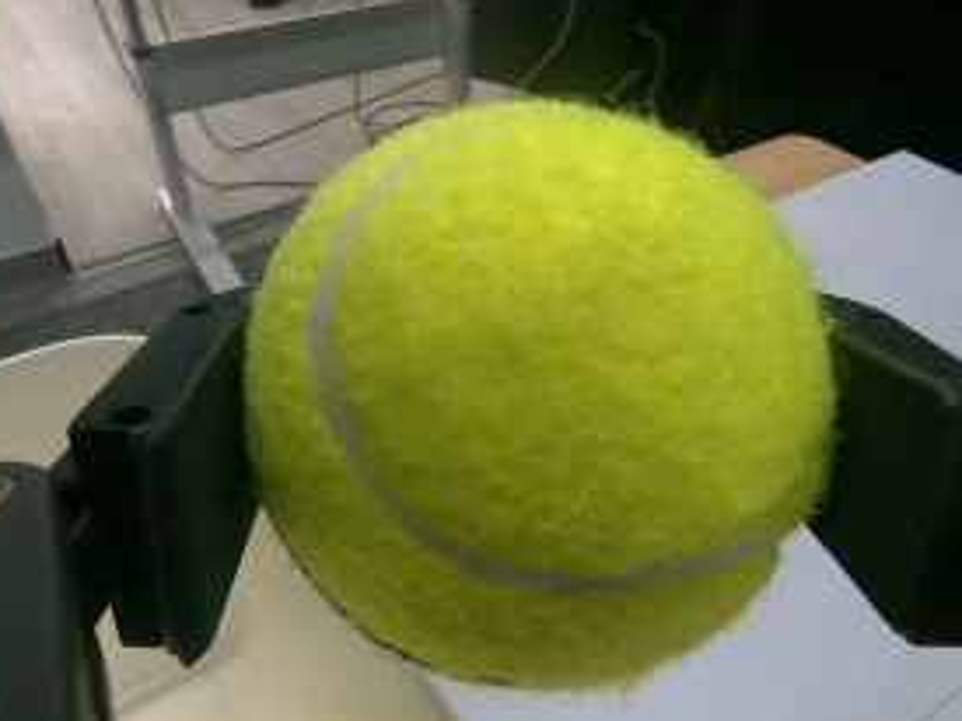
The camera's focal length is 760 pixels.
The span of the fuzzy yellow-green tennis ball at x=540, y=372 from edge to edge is 0.069m.
